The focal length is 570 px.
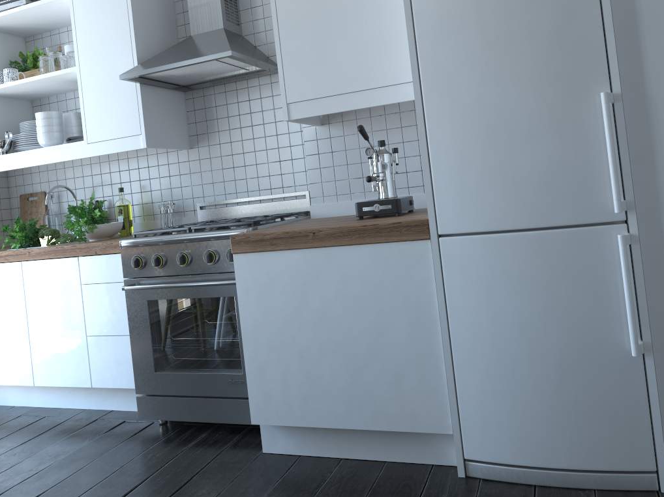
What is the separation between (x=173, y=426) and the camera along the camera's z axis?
278cm

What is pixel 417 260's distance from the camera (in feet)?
6.53

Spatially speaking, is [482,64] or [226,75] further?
[226,75]

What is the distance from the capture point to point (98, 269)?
2.93m

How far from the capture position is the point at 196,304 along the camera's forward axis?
2.57 meters

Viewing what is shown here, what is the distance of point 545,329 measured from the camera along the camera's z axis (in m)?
1.84

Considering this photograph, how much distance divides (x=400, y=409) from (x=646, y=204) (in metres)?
1.06

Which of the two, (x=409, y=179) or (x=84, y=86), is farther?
(x=84, y=86)

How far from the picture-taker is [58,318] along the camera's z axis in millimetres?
3069

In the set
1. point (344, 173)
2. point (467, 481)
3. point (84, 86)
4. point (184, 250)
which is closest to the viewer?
point (467, 481)

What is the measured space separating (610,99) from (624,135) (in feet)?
0.38

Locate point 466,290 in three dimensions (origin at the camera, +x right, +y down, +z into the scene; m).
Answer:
(0.45, 0.14, 1.93)

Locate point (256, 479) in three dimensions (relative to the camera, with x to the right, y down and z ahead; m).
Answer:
(-0.28, 0.83, 2.19)

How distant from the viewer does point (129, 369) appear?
2.94 meters

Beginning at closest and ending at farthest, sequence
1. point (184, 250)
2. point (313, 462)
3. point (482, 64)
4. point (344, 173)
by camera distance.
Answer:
point (482, 64) < point (313, 462) < point (184, 250) < point (344, 173)

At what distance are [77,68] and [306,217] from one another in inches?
58.1

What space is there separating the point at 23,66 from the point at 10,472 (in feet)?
7.54

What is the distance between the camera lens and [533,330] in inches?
73.1

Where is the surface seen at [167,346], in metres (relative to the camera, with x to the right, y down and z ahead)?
(-0.74, 0.43, 2.65)

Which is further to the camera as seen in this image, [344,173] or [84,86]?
[84,86]

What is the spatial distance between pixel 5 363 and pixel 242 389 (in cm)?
158

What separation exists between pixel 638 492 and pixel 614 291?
0.61m

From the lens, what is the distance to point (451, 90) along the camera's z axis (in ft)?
6.06
